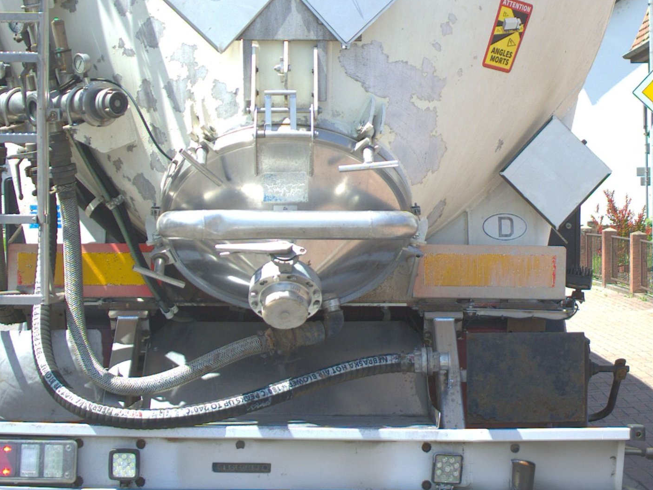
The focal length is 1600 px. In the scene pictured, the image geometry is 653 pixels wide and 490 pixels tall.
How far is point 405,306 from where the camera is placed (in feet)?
19.3

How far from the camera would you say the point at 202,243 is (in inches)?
218

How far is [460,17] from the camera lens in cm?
525

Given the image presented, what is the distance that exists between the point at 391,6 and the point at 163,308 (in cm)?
138

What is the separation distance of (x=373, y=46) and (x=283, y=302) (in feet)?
2.83

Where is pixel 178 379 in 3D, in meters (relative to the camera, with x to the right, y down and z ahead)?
(-0.54, 0.49, 5.85)

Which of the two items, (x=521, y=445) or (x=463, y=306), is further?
(x=463, y=306)

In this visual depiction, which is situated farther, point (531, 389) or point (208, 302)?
point (208, 302)

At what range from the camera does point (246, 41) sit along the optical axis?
5.13 metres

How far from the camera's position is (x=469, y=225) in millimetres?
5884

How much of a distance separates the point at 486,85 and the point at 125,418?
1.64 meters

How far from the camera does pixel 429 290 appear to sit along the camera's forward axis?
5813mm

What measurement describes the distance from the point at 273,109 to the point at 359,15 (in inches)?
15.9

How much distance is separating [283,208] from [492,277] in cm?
98

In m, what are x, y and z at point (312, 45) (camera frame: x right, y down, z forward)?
(-0.05, -0.63, 5.07)

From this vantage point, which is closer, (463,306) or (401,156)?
(401,156)

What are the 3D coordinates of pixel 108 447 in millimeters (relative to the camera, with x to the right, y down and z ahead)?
(-697, 644, 5131)

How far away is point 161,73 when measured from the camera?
5.29 m

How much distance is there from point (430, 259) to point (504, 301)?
0.32m

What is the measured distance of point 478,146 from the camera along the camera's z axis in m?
5.51

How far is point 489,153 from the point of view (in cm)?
562
